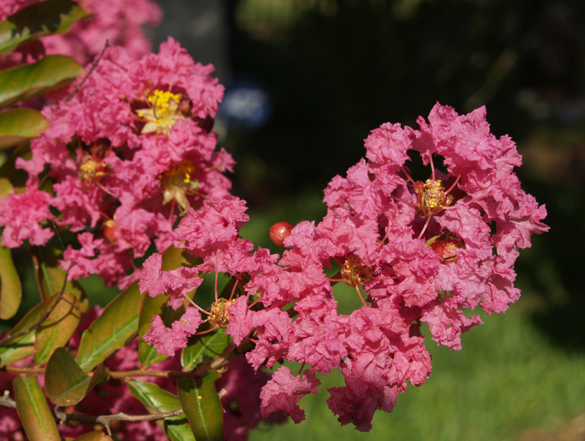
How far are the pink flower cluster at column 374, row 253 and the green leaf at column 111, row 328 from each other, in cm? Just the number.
11.8
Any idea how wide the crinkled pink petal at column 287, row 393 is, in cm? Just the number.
1.9
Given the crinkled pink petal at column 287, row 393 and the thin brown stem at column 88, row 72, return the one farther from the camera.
thin brown stem
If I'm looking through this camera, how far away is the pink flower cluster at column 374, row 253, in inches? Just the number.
11.9
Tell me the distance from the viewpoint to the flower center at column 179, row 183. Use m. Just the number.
0.366
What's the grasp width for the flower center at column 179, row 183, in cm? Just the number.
1.6
